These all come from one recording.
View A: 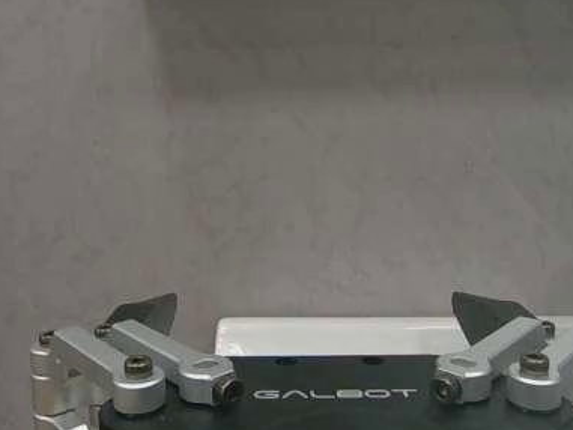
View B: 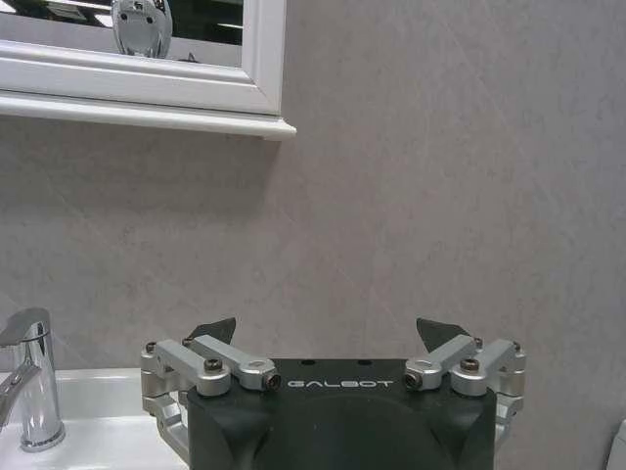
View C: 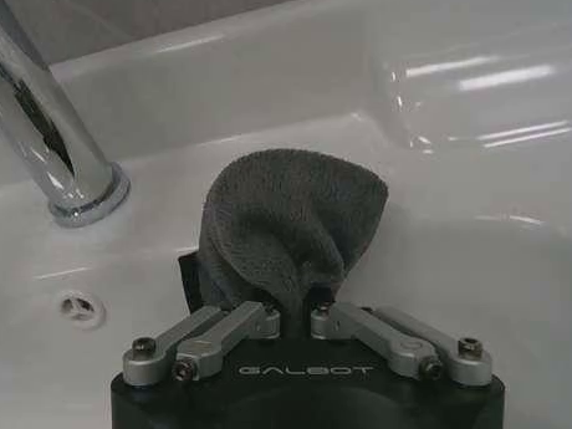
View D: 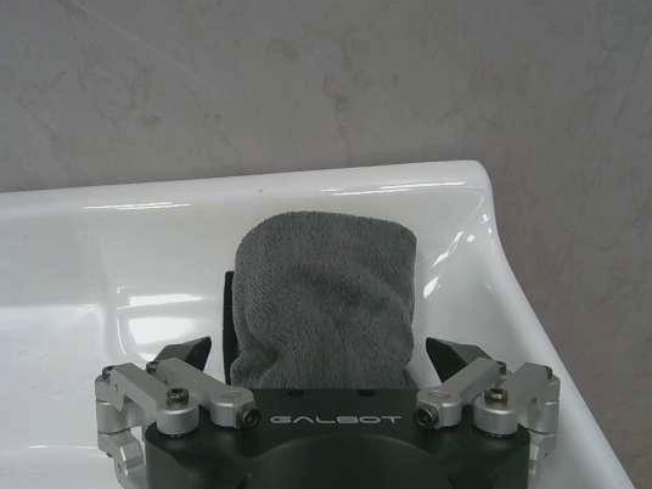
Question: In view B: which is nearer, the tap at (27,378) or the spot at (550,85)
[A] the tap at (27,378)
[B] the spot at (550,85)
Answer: [A] the tap at (27,378)

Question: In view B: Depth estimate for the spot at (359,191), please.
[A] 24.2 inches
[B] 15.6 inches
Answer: [A] 24.2 inches

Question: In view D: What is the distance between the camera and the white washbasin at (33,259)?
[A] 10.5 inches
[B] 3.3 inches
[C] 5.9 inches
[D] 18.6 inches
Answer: [A] 10.5 inches

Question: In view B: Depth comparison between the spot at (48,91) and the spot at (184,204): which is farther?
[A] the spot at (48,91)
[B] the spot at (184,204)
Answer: [B] the spot at (184,204)

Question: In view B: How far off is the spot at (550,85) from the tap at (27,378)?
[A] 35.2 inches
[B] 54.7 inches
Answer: [A] 35.2 inches

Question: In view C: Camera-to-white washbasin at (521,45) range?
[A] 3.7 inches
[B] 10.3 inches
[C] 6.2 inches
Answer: [B] 10.3 inches

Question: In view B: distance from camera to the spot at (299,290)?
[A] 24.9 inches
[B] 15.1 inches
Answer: [A] 24.9 inches

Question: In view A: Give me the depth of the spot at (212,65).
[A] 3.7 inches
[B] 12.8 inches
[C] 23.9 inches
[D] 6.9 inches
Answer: [C] 23.9 inches

